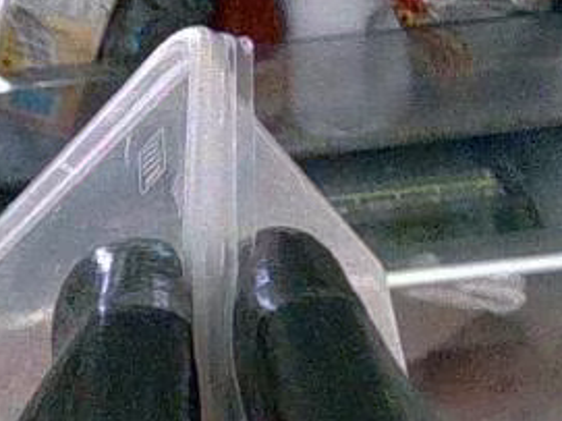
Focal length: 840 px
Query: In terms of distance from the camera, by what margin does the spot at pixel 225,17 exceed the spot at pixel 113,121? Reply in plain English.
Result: Just about 42.6 cm.
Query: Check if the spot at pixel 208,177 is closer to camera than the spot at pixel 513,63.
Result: yes
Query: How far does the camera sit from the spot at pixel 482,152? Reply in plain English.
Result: About 64.9 cm from the camera.
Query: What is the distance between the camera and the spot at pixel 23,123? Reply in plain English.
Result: 57.7 cm from the camera.
